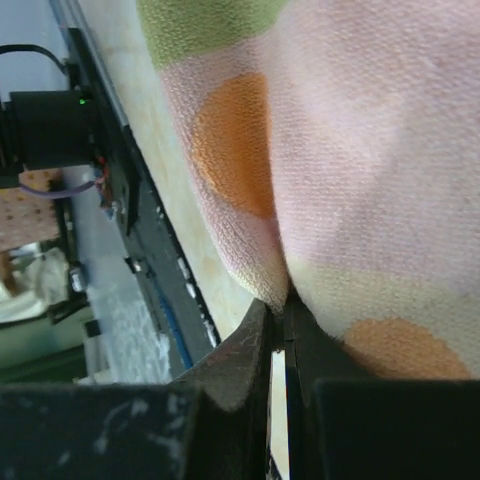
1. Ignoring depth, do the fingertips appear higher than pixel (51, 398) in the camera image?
yes
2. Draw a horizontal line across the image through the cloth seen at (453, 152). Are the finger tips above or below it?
below
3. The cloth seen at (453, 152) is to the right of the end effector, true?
yes
